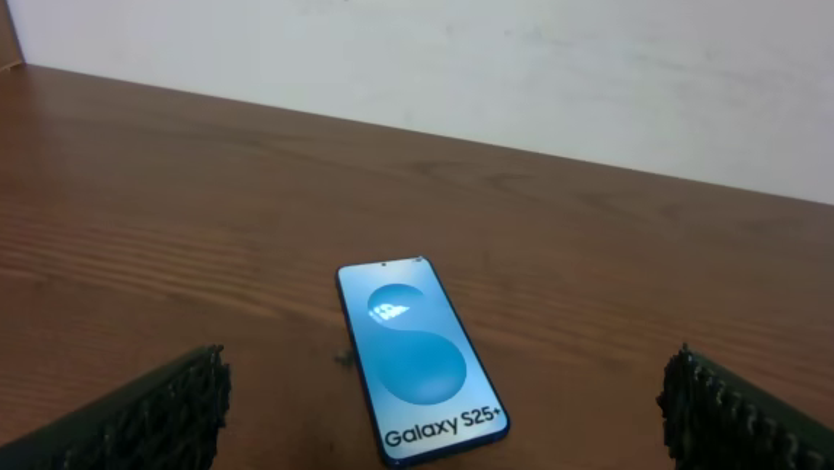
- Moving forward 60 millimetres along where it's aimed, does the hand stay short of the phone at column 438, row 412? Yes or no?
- Yes.
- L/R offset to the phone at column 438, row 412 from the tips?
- Maybe 6 millimetres left.
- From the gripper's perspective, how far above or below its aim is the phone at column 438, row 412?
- Target offset 147 millimetres down.
